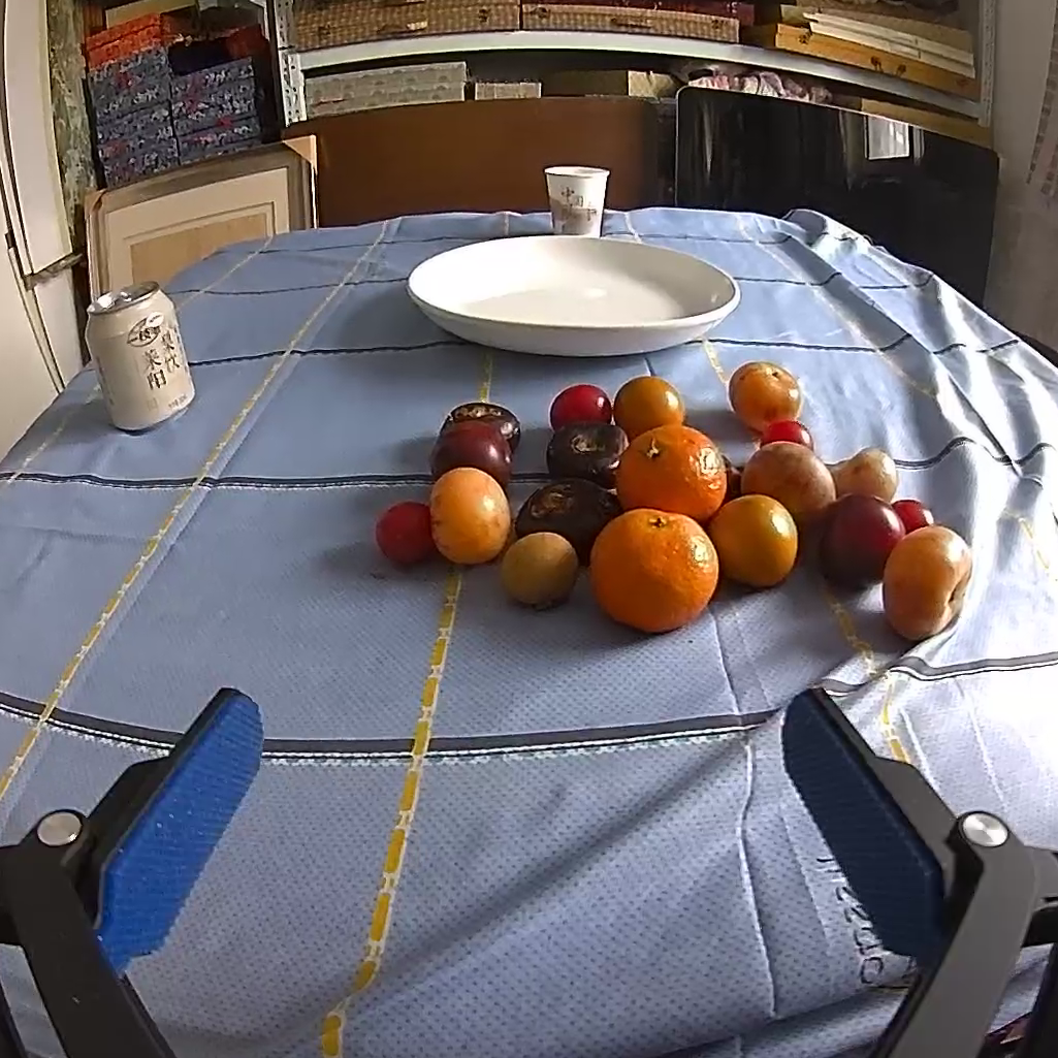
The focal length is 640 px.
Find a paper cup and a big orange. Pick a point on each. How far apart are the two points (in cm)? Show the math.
Paper cup: pixel (577, 190), depth: about 64.2 cm
Big orange: pixel (651, 558), depth: about 21.7 cm
Difference across the image: about 38.3 cm
Depth difference = 64.2 - 21.7 = 42.5 cm
Straight-line distance = sqrt(difference across the image^2 + depth difference^2) = sqrt(38.3^2 + 42.5^2) = 57.2 cm
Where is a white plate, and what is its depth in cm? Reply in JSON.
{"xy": [525, 293], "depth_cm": 52.7}
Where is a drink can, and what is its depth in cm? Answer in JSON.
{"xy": [135, 344], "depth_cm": 34.1}
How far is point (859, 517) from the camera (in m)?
0.24
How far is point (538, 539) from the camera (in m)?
0.24
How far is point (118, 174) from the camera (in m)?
1.31
